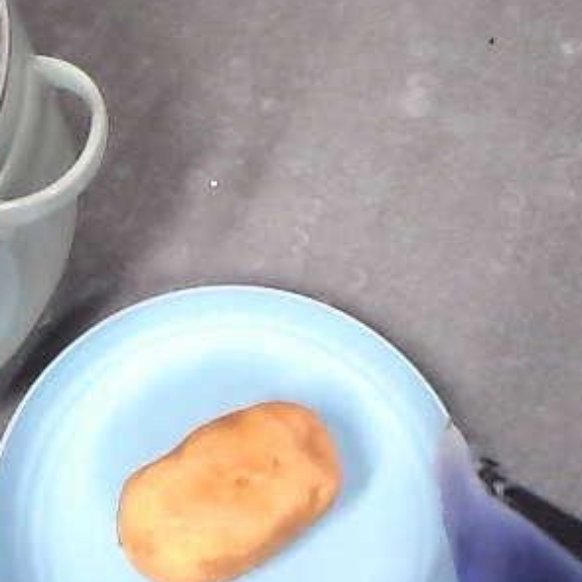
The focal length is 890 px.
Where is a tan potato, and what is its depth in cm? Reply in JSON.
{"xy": [251, 478], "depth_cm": 33.2}
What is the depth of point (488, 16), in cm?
48.5
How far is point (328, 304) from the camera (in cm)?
42.2
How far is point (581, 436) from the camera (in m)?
0.385
